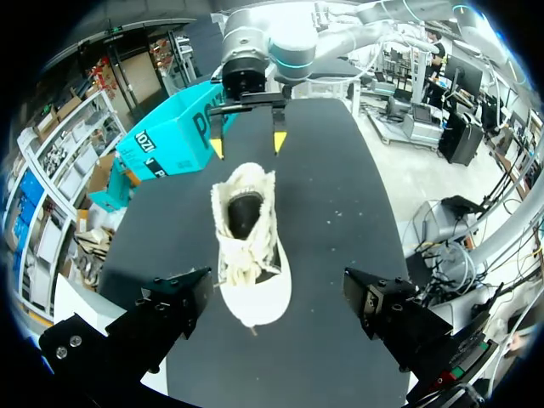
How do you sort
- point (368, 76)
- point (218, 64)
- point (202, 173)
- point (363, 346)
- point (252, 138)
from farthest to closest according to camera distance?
point (218, 64)
point (368, 76)
point (252, 138)
point (202, 173)
point (363, 346)

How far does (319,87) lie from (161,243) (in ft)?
10.098

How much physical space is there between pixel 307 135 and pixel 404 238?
0.841 meters

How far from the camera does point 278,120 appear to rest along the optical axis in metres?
0.269

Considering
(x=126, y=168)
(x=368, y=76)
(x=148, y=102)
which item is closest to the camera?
(x=368, y=76)

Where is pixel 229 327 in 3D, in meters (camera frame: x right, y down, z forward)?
(-0.069, 0.167, 0.208)

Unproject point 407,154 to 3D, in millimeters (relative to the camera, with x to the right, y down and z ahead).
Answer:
(1276, -542, 1370)

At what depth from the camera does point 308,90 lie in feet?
7.675

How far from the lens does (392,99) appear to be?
1.540 metres

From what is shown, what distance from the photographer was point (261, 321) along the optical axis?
0.185m

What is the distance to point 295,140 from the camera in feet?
1.420

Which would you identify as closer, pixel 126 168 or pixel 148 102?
pixel 126 168

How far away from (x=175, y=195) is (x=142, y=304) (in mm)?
391

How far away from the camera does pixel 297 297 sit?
0.224 m

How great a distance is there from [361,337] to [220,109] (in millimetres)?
410

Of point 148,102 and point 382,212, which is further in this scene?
point 148,102

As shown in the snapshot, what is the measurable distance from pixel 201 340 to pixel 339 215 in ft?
0.979

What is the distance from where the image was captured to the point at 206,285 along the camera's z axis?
0.292ft

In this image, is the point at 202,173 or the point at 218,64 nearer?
the point at 202,173

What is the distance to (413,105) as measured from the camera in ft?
3.820

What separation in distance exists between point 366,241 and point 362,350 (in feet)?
0.544

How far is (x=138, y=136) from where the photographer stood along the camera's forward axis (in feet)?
1.064

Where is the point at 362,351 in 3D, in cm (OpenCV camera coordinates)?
(11.2, 18.7, 16.1)
